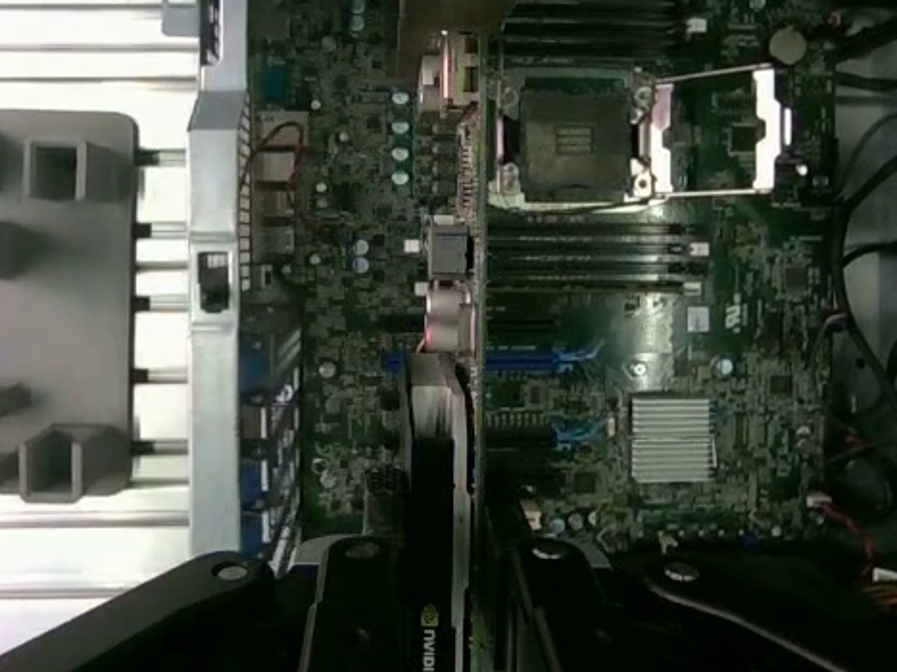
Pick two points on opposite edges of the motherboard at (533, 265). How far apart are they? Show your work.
True size ≈ 29.4 cm
Opposite edges: (278, 266), (829, 264)
Size in the image = √((829 - 278)² + (266 - 264)²) = 551 px
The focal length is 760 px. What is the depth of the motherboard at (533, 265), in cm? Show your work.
Depth = focal length · true size / size in the image = 760 · 29.4 / 551 = 40.6 cm
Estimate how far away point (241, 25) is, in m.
0.260
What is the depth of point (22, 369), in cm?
40.8
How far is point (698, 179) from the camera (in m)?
0.401
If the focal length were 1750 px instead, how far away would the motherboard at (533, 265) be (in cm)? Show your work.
Depth = focal length · true size / size in the image = 1750 · 29.4 / 551 = 93.4 cm
